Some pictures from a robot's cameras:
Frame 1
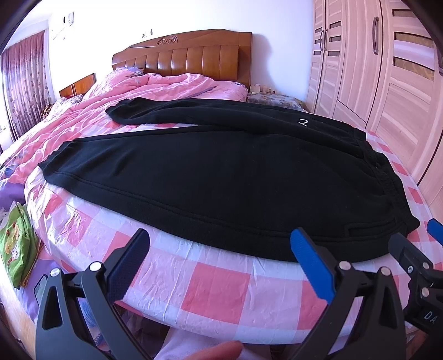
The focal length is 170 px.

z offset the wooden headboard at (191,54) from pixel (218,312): 1.243 m.
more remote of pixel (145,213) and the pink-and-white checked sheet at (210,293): Pixel (145,213).
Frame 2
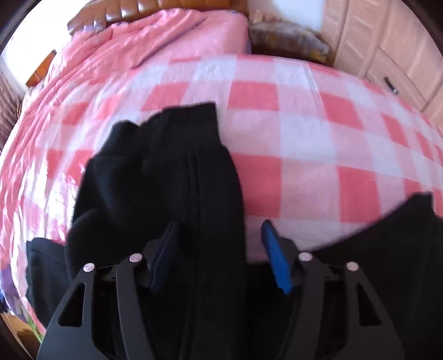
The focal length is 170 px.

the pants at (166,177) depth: 0.138 m.
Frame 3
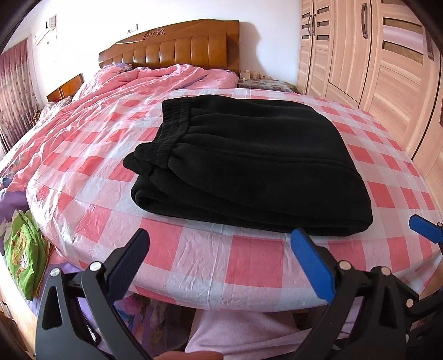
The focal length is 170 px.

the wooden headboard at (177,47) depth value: 1.290 m.
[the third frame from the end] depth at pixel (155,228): 0.197 m.
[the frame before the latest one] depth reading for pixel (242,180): 0.133 m.
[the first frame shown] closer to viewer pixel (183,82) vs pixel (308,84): Pixel (183,82).
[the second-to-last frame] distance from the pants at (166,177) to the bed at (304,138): 0.130 m.
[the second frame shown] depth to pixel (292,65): 0.191 m.
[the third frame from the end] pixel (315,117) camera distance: 0.430 m.
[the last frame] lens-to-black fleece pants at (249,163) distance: 0.164 m.
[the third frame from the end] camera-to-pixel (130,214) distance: 0.207 m.
